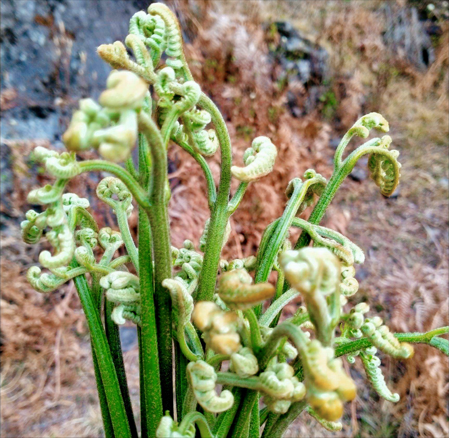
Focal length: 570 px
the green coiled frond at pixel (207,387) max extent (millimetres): 28
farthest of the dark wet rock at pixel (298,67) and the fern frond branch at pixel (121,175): dark wet rock
